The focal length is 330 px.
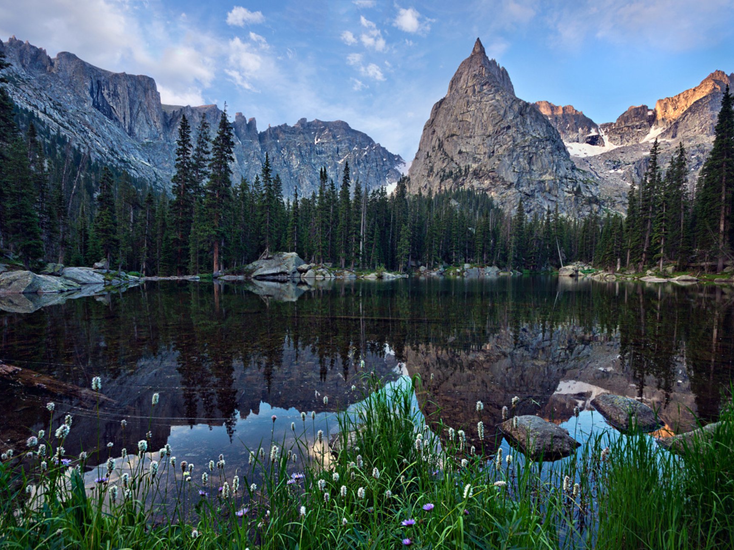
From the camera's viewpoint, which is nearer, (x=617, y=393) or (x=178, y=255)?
(x=617, y=393)

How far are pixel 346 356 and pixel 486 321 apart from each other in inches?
378

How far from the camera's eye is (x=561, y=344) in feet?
42.4

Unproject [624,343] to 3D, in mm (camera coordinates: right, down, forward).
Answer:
(9728, 2616, 12750)

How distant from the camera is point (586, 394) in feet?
26.8

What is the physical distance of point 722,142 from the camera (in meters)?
42.3

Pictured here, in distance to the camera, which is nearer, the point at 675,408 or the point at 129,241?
the point at 675,408

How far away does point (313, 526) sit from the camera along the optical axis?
2.73 meters

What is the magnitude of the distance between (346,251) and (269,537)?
2764 inches

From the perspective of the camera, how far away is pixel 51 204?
150 feet

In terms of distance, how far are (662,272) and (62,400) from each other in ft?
223

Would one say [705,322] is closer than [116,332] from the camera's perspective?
No

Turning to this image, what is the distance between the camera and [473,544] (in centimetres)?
279

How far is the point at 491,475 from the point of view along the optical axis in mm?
4300

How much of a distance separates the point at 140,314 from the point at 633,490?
68.0ft

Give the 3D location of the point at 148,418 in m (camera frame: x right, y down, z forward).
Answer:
(-4.14, 2.72, 6.29)

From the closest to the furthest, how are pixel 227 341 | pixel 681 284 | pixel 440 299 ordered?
pixel 227 341, pixel 440 299, pixel 681 284

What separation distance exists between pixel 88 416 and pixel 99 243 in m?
52.8

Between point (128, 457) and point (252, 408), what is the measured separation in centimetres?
244

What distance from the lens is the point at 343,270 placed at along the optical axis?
65583mm

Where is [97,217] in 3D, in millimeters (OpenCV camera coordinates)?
(-38620, -8228, 47631)

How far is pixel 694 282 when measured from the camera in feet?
140

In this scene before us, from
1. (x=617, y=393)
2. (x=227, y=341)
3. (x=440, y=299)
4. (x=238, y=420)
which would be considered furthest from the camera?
(x=440, y=299)
